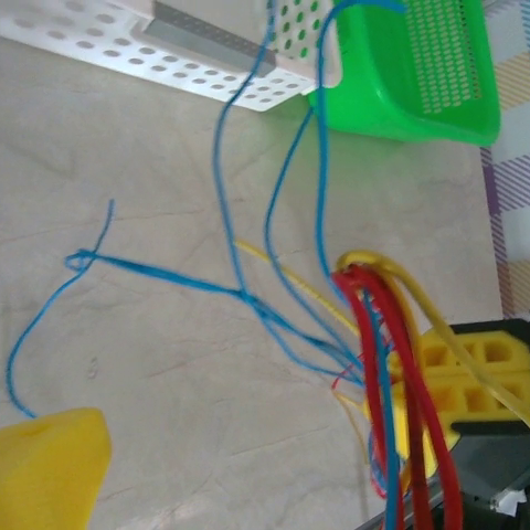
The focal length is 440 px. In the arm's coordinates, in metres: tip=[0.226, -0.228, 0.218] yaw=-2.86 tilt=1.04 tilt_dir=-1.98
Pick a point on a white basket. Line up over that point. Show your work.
White basket: pixel (97, 50)
Where the gripper would land: (41, 405)
Offset right in the picture ≈ -0.009 m (measured parallel to the ground, though from here the point appears right of the landing spot)
Offset up in the picture ≈ 0.199 m
Picture right, in the arm's axes = (cos(yaw), sin(yaw)) = (cos(-2.86), sin(-2.86)) = (-0.961, -0.278)
Picture up, in the arm's axes = (-sin(yaw), cos(yaw)) = (0.278, -0.961)
Move = offset right × picture right + offset up × picture up = -0.009 × (-0.961, -0.278) + 0.199 × (0.278, -0.961) = (0.064, -0.189) m
Target = tip + move = (0.226, -0.228) + (0.064, -0.189) = (0.290, -0.417) m
Distance to move = √(0.064² + (-0.189)²) = 0.200 m
Lined up before the move (within 0.02 m)? 0.200 ≥ 0.02, so no
